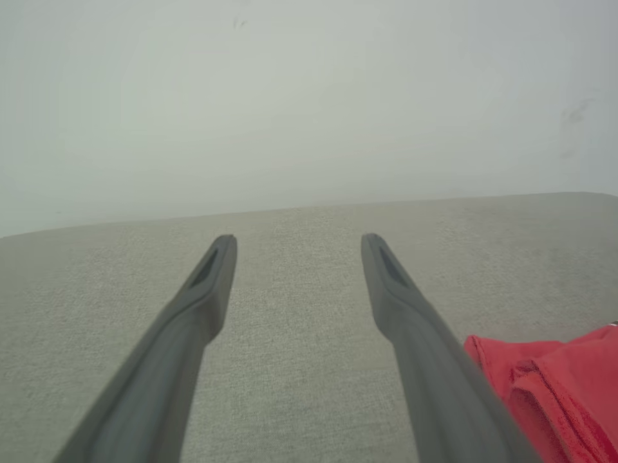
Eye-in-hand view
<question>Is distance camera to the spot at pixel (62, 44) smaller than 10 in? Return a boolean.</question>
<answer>False</answer>
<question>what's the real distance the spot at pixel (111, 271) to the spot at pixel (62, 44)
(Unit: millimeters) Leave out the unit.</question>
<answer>412</answer>
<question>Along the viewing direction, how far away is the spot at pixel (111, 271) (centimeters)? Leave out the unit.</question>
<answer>33.3</answer>
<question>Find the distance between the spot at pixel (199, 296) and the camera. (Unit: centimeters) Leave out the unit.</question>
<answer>7.7</answer>
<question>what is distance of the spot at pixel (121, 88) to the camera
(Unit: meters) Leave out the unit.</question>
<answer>0.522</answer>
